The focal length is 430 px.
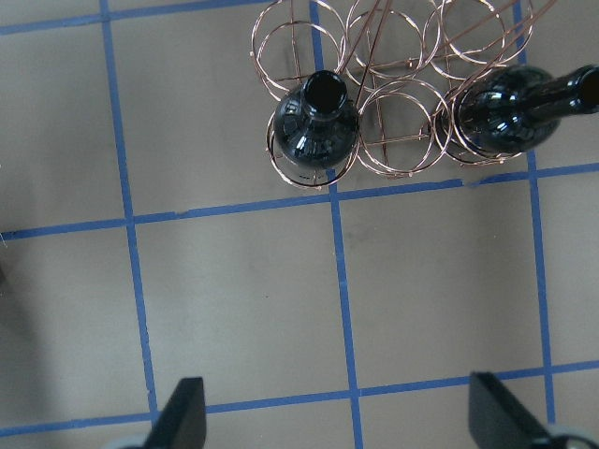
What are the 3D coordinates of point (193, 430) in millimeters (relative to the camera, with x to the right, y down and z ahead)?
(-33, 62, 128)

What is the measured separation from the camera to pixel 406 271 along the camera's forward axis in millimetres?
514

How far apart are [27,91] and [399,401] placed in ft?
1.878

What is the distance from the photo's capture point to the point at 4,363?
0.518 m

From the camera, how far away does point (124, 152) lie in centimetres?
50.5

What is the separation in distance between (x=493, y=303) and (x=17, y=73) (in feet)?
2.040

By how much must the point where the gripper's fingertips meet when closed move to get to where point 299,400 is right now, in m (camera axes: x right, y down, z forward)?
(-0.017, 0.156, 0.362)

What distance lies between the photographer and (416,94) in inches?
19.79

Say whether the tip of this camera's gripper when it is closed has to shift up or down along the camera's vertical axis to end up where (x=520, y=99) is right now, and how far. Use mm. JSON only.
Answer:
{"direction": "up", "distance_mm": 151}

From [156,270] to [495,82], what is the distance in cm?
40.6

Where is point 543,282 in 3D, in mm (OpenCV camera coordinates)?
(285, 73, 516)

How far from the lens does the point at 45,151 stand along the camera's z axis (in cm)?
50.4

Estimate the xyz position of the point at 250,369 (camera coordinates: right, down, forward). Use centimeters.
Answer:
(-6.6, 17.7, 52.0)

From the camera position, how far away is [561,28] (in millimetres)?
500

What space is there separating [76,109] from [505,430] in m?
0.534

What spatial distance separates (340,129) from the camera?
1.071 ft

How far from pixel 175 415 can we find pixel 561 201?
52.4 cm

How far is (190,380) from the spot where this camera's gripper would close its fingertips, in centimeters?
5.3

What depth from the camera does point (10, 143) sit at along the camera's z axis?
0.504 m

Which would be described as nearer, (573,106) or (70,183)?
(573,106)

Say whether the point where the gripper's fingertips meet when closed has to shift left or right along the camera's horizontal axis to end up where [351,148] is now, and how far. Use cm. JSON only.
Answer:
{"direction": "right", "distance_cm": 2.6}

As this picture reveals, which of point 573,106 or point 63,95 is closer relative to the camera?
point 573,106

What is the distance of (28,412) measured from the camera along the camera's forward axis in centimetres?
52.1

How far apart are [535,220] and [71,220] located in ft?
1.800

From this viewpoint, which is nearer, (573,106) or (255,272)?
(573,106)
